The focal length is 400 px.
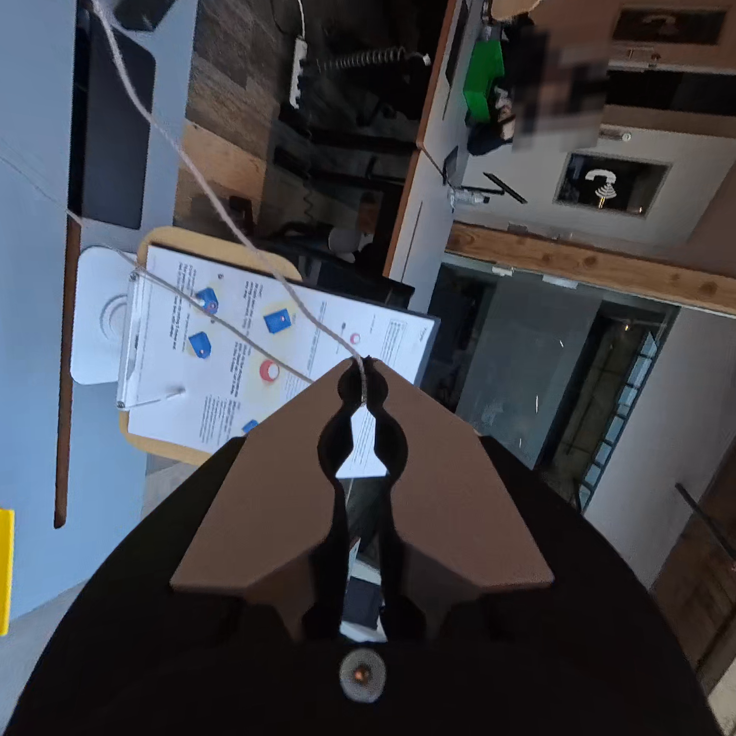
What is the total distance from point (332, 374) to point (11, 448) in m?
0.729

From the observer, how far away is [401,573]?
0.226 ft

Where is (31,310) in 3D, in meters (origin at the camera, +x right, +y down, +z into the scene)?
(-0.478, -0.078, 0.582)

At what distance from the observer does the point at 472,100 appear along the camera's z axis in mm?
1927

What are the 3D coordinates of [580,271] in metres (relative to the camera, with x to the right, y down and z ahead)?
(1.268, -0.554, 2.442)

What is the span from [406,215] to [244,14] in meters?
0.965

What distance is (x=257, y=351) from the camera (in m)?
0.584

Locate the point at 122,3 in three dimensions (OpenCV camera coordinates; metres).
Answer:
(-0.333, -0.490, 0.588)

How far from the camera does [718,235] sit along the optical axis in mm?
3626

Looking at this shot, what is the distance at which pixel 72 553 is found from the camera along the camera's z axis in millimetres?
743

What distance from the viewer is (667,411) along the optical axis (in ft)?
11.290

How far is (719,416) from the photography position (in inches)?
129.84

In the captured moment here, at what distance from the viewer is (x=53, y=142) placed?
0.559 m

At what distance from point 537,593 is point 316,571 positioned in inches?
1.43

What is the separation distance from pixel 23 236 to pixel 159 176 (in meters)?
0.236

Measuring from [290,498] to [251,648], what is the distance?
0.030 m

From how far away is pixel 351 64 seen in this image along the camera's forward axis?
5.703 feet
